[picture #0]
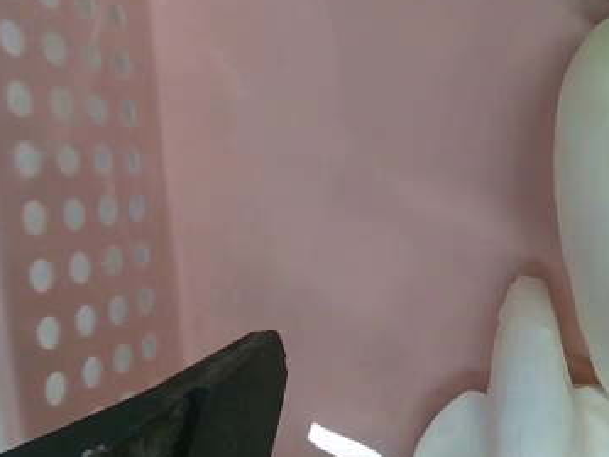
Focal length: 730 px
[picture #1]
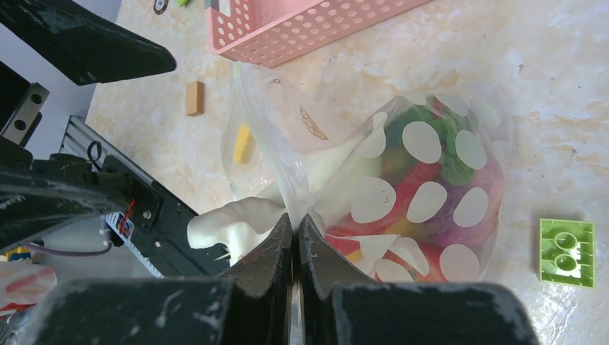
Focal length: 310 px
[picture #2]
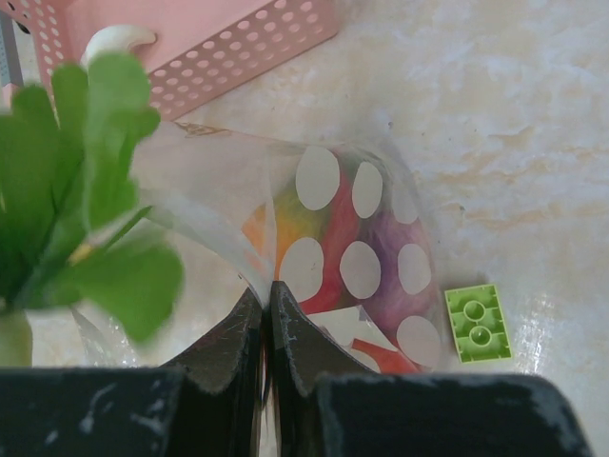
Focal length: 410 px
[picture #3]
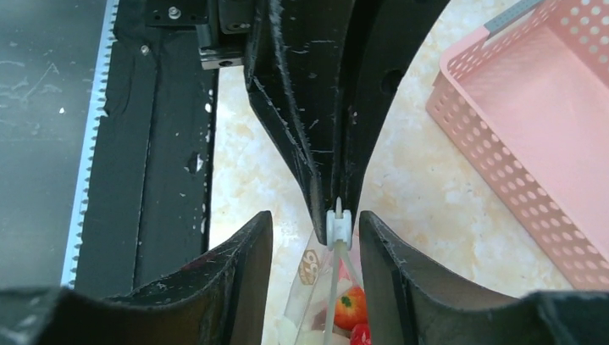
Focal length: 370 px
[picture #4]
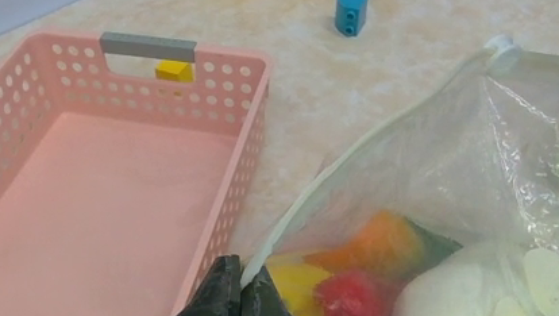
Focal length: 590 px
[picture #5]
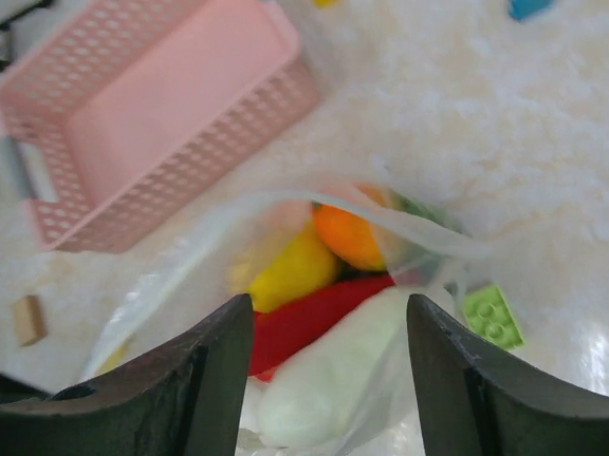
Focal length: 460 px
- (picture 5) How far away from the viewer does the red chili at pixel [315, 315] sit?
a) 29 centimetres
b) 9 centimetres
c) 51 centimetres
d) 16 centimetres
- a
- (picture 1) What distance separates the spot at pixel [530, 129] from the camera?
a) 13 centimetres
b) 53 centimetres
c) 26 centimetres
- c
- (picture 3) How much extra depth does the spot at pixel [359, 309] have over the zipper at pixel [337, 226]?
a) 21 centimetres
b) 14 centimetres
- b
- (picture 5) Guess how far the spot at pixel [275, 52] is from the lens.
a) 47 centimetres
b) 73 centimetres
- a
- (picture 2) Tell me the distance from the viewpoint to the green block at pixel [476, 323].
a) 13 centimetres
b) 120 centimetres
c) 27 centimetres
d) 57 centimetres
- c
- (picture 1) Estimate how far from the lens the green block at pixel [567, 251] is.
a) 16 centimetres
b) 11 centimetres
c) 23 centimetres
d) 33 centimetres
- c
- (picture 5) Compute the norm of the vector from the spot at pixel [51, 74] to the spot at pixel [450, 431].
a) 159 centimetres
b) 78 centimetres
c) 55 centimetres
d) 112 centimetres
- c
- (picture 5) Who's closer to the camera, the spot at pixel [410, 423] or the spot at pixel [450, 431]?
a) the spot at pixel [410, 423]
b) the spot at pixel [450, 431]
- b
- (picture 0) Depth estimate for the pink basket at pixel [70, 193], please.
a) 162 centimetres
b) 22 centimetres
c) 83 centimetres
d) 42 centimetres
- b
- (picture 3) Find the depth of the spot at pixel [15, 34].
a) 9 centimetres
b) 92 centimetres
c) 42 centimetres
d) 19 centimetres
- c
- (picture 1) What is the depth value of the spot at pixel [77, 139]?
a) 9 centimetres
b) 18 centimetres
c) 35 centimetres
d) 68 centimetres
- d
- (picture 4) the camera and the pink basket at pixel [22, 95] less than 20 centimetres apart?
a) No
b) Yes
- a
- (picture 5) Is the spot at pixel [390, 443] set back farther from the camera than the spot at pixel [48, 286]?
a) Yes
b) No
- b
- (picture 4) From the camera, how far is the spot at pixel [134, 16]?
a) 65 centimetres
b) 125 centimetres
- a
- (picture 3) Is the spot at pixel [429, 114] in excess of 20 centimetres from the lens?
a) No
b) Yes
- b
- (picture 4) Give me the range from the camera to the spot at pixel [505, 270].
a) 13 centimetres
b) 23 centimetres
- b
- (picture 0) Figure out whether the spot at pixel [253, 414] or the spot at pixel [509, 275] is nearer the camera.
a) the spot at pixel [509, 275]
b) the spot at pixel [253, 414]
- b
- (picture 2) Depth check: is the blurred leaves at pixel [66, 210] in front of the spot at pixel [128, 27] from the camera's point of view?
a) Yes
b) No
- a
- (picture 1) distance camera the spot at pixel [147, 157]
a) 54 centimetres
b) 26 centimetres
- a
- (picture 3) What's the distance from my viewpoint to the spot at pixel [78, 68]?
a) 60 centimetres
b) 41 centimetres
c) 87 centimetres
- b
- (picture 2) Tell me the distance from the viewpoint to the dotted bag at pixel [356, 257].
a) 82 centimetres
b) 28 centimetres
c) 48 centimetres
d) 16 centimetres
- d
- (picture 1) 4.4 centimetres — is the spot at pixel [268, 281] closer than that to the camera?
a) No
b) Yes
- a
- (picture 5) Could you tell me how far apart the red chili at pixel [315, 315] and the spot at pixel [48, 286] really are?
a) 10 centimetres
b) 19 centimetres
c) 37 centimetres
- c
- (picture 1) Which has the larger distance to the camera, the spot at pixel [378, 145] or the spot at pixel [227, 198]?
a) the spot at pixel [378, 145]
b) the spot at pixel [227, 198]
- b
